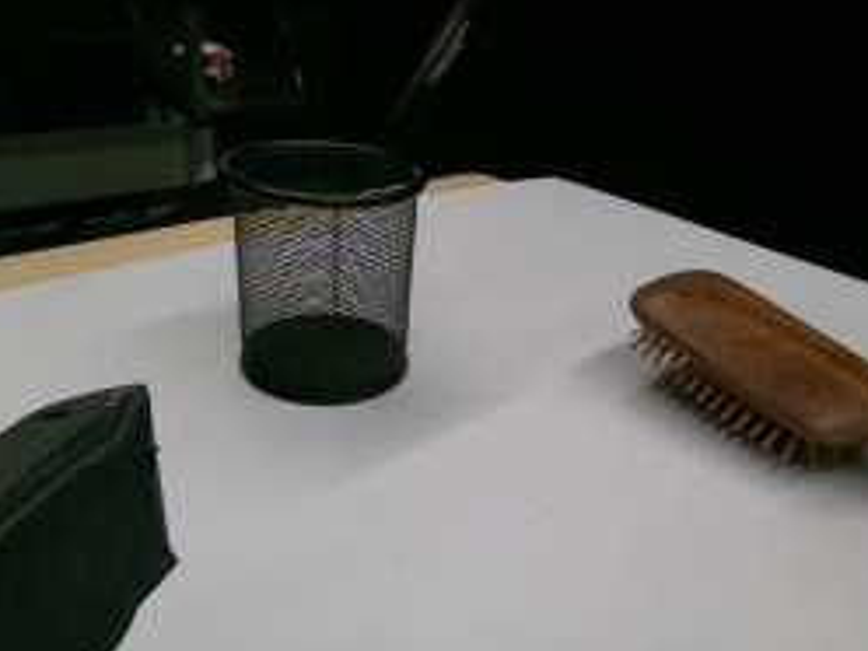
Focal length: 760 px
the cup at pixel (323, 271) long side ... 13 cm
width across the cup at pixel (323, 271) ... 8 cm
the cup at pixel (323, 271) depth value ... 32 cm
